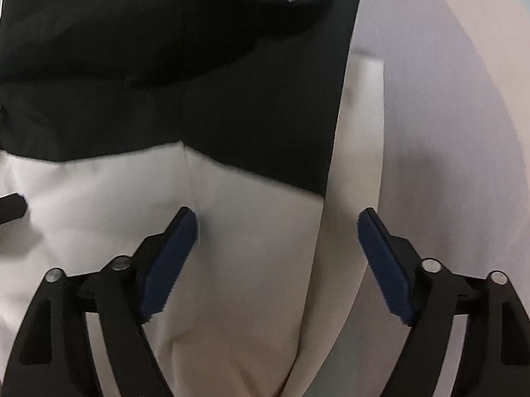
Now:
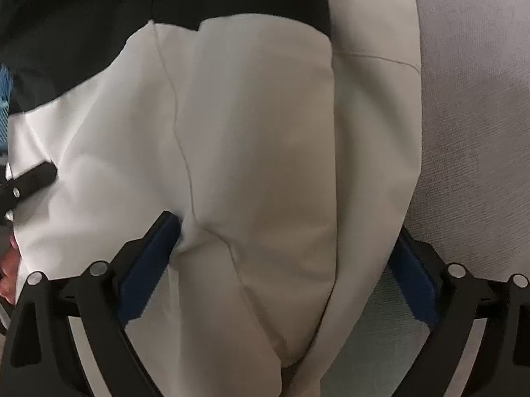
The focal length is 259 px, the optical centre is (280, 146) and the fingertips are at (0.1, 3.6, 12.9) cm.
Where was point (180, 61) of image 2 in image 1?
[205, 189]
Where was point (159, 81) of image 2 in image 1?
[184, 199]
